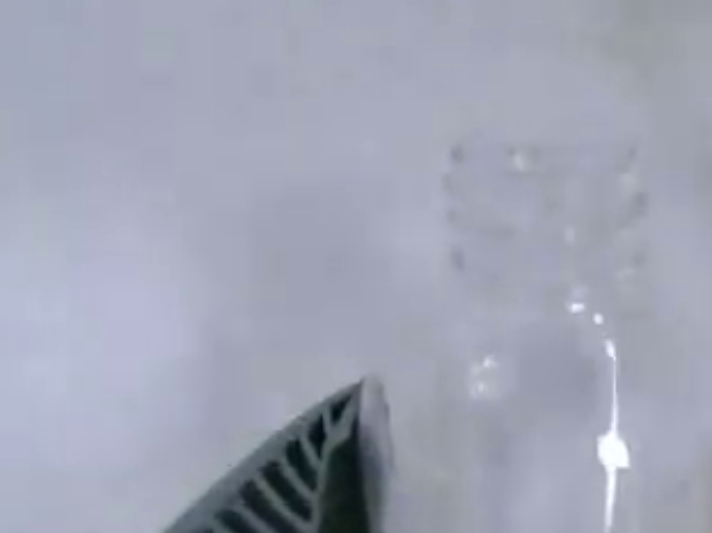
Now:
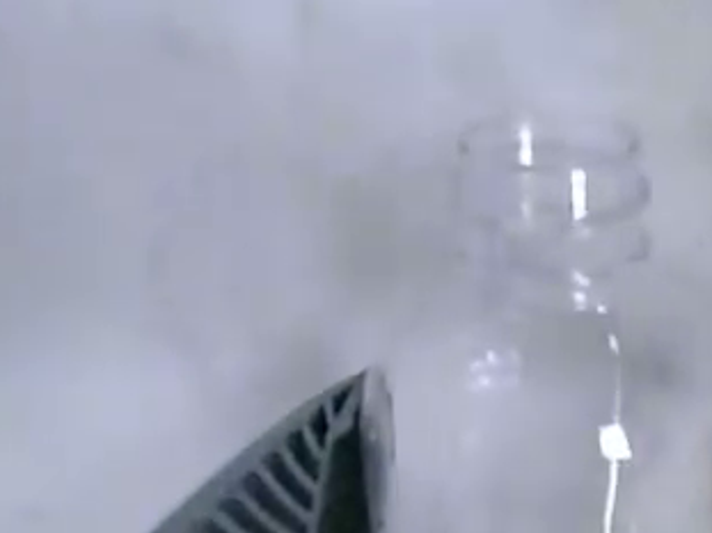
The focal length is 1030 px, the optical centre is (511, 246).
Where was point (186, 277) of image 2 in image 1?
[288, 271]
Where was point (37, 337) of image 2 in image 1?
[167, 317]
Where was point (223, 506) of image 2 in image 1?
on the gripper
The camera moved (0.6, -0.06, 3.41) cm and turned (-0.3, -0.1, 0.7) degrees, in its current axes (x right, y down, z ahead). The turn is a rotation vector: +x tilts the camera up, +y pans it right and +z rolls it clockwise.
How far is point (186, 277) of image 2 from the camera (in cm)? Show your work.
Match in image 1: (288, 271)
Lens distortion: small
Corrected for the turn = (288, 271) rotated by (0.3, 0.1, -0.7) degrees = (290, 268)
Parallax in x = 290 − 186 = 104 px
Pixels from centre = 290 − 511 = -221 px
Depth = (focal length × move right − pixels from centre × move ahead) / parallax = (1030 × 0.6 − (-221) × 3.41) / 104 = (618 − (-753.61)) / 104 = 1371.61 / 104 = 13.2 cm
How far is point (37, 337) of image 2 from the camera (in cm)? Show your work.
Match in image 1: (167, 317)
Lens distortion: small
Corrected for the turn = (167, 317) rotated by (0.3, 0.1, -0.7) degrees = (170, 316)
Parallax in x = 170 − 37 = 133 px
Pixels from centre = 170 − 511 = -341 px
Depth = (focal length × move right − pixels from centre × move ahead) / parallax = (1030 × 0.6 − (-341) × 3.41) / 133 = (618 − (-1162.81)) / 133 = 1780.81 / 133 = 13.4 cm
